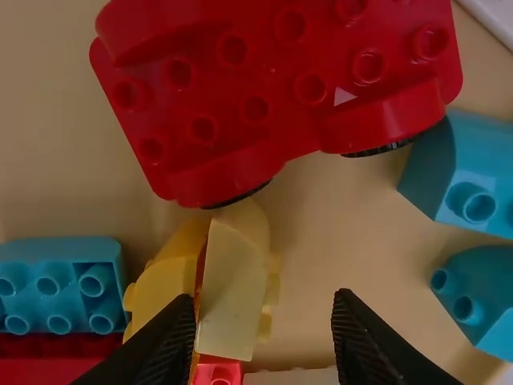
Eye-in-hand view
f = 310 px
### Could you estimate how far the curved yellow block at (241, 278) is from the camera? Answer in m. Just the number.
0.096

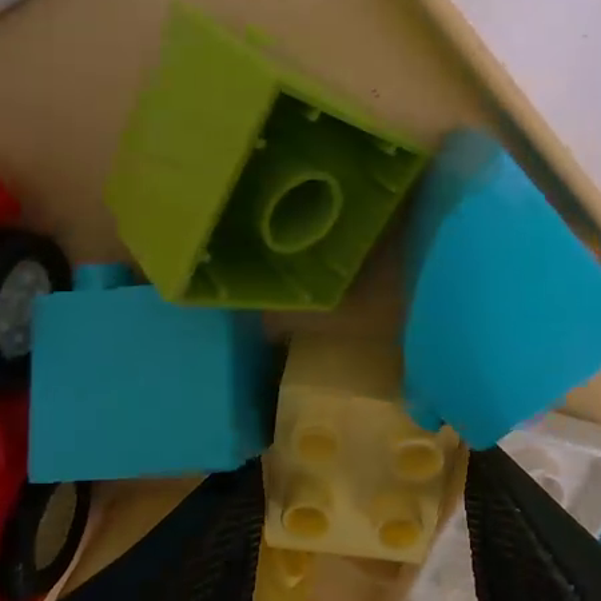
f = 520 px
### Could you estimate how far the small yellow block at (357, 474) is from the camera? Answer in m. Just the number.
0.089

